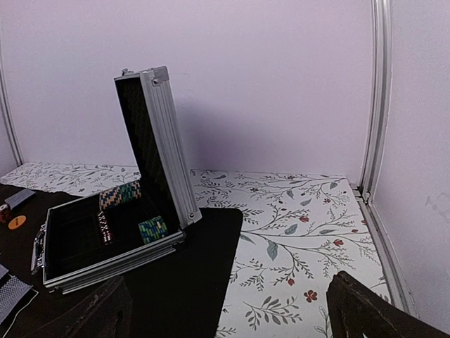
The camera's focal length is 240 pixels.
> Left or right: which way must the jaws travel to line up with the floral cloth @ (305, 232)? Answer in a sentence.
Aligning the TCP with the floral cloth @ (305, 232) requires a shift to the right.
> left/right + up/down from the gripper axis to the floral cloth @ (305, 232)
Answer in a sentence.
To line the gripper up with the floral cloth @ (305, 232) in its own frame, it should move 117 mm to the right and 144 mm down.
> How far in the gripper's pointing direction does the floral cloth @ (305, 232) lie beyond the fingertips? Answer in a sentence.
The remaining forward travel before the fingers are even with the floral cloth @ (305, 232) is 201 mm.
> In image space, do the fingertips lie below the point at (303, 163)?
Yes.
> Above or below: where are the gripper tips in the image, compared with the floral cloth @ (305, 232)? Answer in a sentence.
The gripper tips appear below the floral cloth @ (305, 232) in the image.
